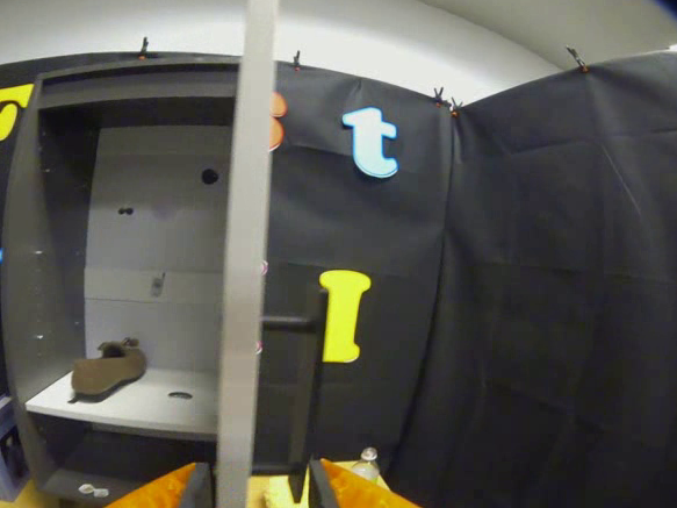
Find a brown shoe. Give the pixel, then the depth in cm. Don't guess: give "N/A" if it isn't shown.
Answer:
[108, 367], 51.2 centimetres
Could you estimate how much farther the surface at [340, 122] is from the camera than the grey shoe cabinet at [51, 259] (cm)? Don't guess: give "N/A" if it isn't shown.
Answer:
56.7
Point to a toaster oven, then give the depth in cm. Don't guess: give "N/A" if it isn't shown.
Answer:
N/A
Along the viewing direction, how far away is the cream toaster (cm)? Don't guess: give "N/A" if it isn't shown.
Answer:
N/A
